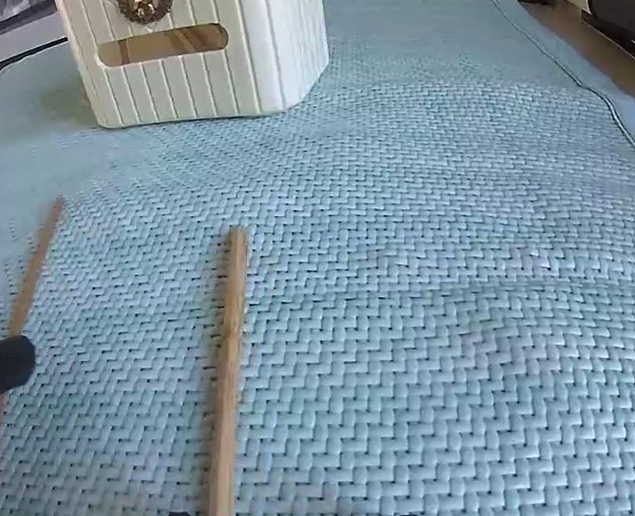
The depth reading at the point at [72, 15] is 284 mm.
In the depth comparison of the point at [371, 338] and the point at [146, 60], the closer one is the point at [371, 338].
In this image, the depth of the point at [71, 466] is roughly 137 mm.
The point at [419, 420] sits 140 mm from the camera.
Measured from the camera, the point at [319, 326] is 172 mm away.
